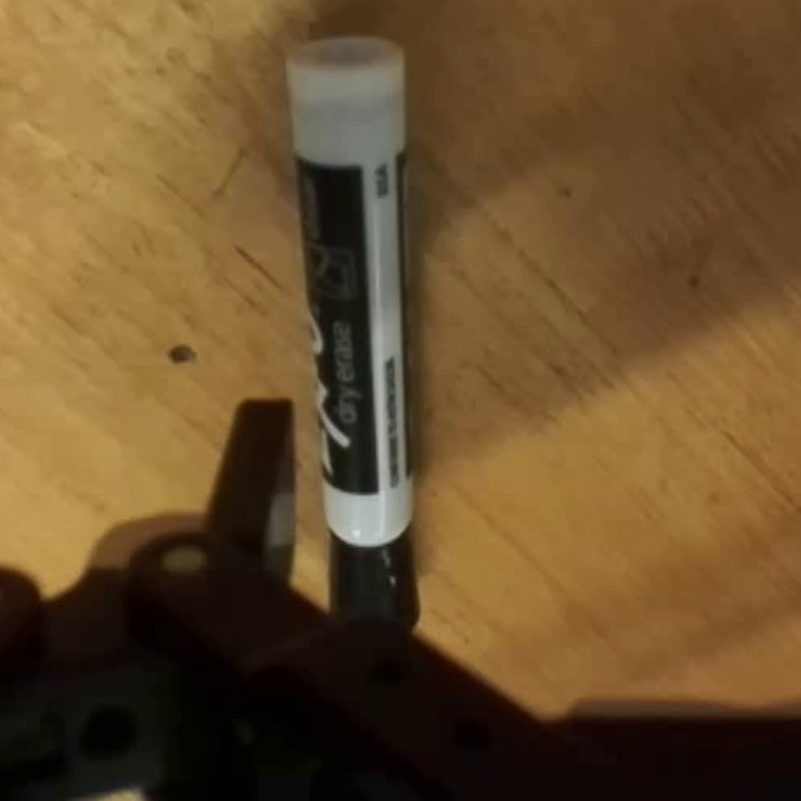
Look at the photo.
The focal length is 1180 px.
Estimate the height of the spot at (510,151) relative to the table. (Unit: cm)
0
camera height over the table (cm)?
19
